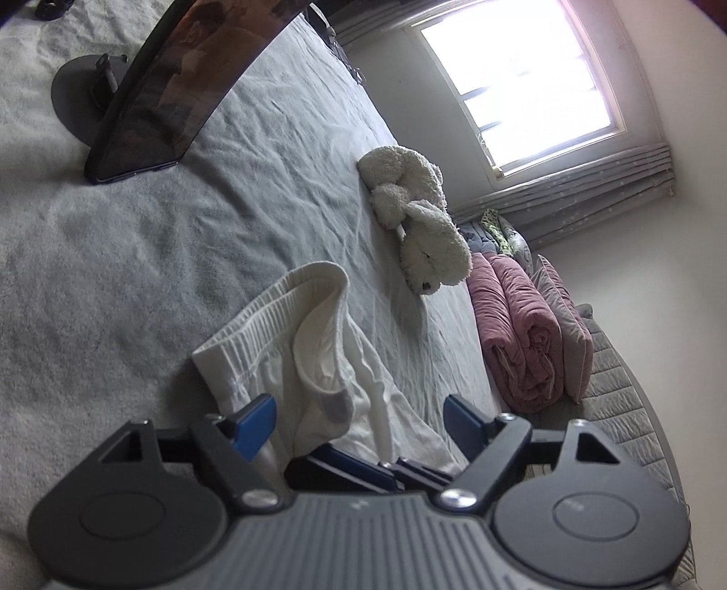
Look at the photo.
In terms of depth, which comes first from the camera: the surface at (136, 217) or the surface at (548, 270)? The surface at (136, 217)
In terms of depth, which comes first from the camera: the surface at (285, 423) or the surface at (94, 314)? The surface at (94, 314)
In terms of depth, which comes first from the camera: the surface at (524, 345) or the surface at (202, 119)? The surface at (202, 119)
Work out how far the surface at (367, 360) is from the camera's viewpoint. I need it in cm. 26.6 cm
